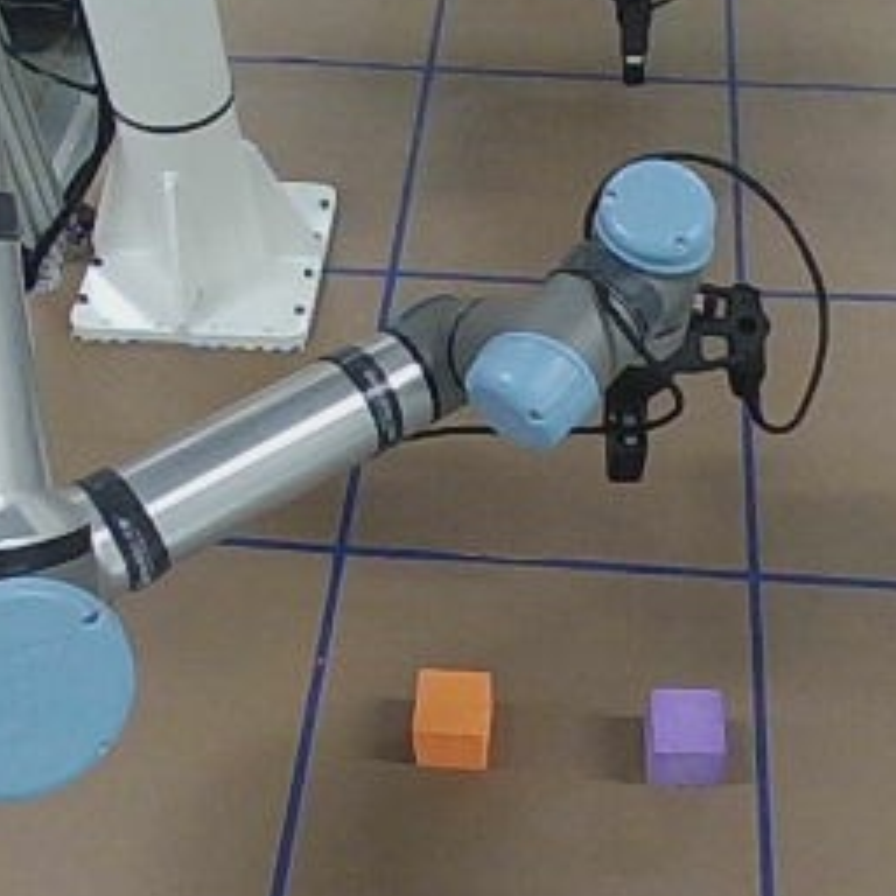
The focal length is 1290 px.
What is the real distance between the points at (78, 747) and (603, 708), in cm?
58.5
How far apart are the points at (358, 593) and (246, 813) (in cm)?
24.0
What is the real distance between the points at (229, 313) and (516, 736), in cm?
61.3
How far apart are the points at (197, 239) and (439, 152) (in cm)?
37.9
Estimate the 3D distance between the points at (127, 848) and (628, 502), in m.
0.570
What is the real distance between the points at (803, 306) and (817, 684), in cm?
50.1
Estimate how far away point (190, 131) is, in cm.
127.2
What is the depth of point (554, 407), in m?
0.799
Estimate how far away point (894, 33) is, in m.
1.774
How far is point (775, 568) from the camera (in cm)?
123.7
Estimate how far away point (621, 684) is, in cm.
116.1
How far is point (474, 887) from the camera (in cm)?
105.3
